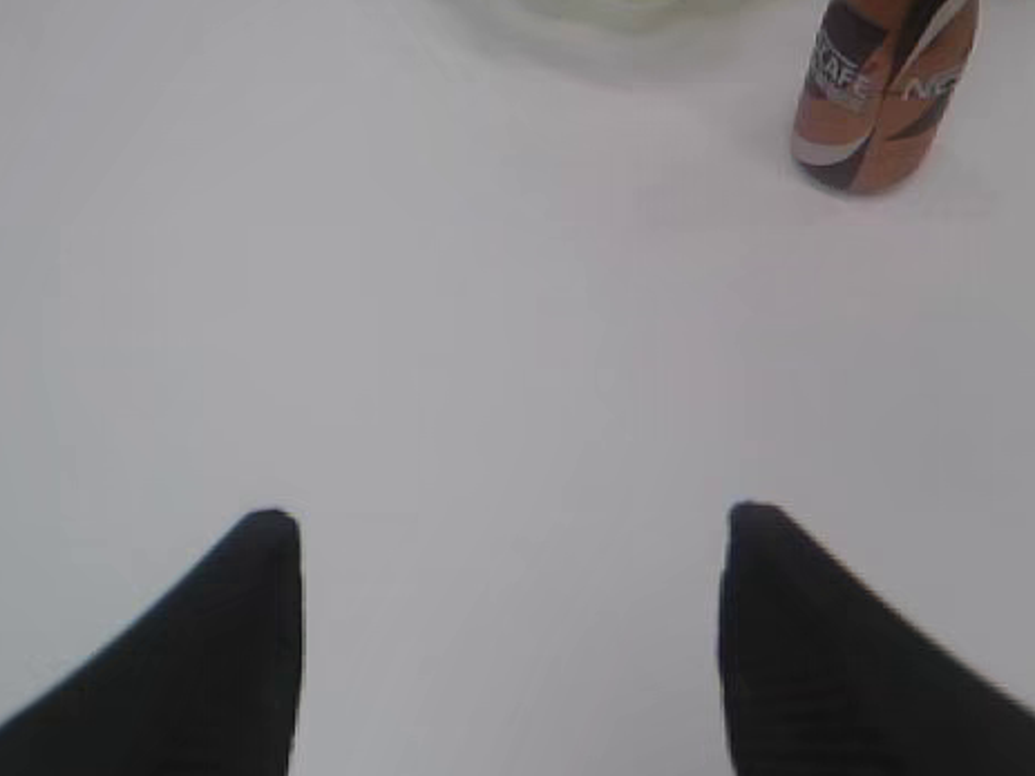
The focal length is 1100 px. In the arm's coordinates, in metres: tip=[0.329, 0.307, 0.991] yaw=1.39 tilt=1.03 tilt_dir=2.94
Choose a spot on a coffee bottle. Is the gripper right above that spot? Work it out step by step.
Coffee bottle: at (899, 25)
Where the gripper would land: below the image
Error right in the image ~ 0.153 m
Error up in the image ~ 0.285 m
Image right, in the arm's axes = (cos(yaw), sin(yaw)) = (cos(1.39), sin(1.39)) = (0.180, 0.984)
Image up, in the arm's axes = (-sin(yaw), cos(yaw)) = (-0.984, 0.180)
Move = error right * image right + error up * image up = 0.153 * (0.180, 0.984) + 0.285 * (-0.984, 0.180) = (-0.253, 0.202) m
Goal = tip + move = (0.329, 0.307) + (-0.253, 0.202) = (0.076, 0.509) m
Length of the move = sqrt((-0.253)**2 + 0.202**2) = 0.324 m
Lined up (within 0.02 m)? 0.324 >= 0.02, so no
